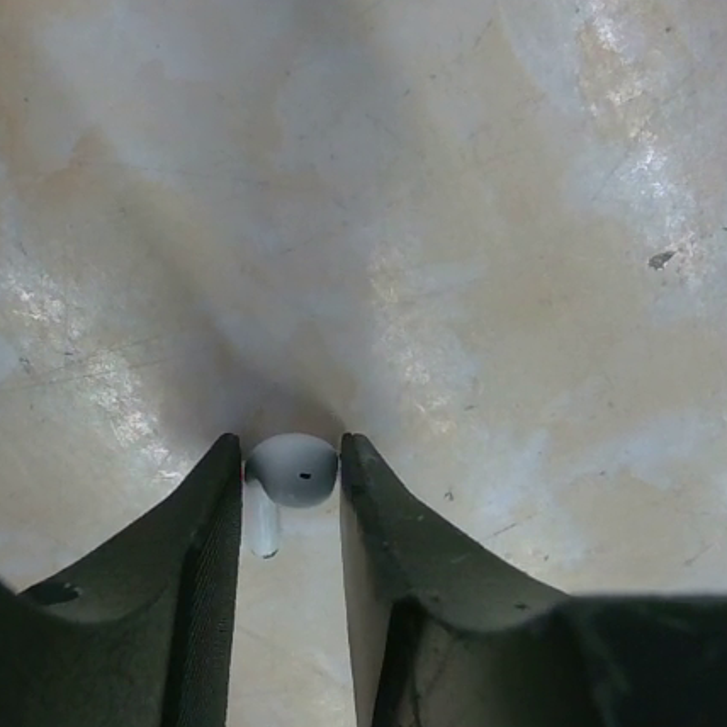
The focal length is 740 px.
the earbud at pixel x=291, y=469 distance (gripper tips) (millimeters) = 4
